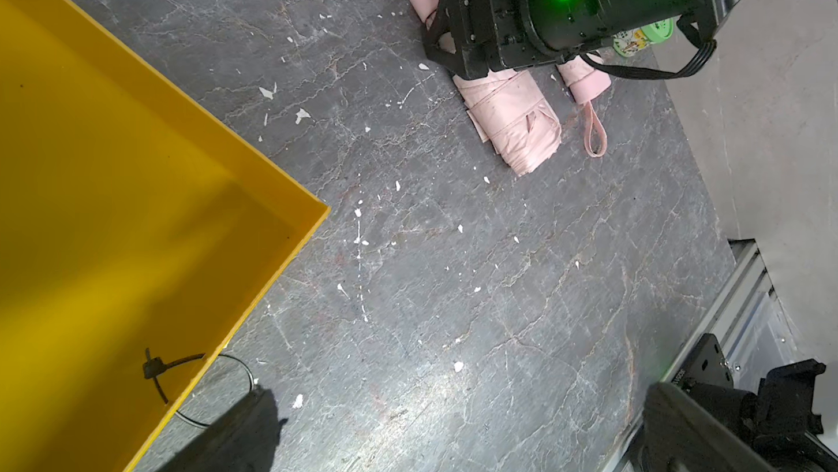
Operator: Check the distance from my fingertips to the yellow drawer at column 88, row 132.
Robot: ~23.0cm.
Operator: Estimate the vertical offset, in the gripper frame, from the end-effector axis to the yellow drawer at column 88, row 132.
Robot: Up 2.5cm.
